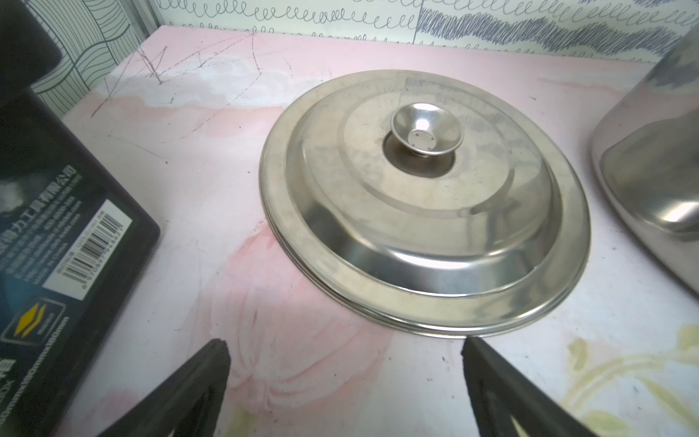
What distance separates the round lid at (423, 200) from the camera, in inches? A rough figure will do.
~7 inches
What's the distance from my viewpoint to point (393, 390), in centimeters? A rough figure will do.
~12 centimeters
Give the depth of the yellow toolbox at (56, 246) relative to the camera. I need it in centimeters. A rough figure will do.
~10 centimeters
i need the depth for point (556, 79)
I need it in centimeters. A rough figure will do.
~30 centimeters
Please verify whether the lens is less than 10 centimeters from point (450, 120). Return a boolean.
false
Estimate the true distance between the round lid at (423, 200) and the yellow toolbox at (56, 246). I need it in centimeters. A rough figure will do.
~19 centimeters
